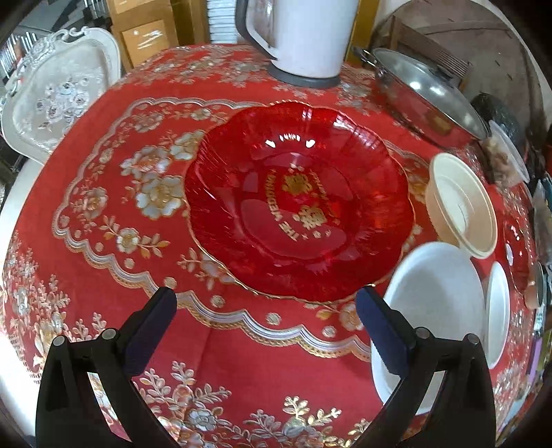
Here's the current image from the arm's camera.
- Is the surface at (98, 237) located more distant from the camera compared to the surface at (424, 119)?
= No
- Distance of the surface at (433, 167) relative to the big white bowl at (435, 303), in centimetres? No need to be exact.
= 15
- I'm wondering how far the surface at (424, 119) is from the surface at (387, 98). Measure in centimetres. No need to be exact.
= 8
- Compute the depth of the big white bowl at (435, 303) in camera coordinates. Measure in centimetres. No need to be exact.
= 16
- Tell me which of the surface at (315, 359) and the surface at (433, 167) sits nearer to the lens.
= surface at (315, 359)
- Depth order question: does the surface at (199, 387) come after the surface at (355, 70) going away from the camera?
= No
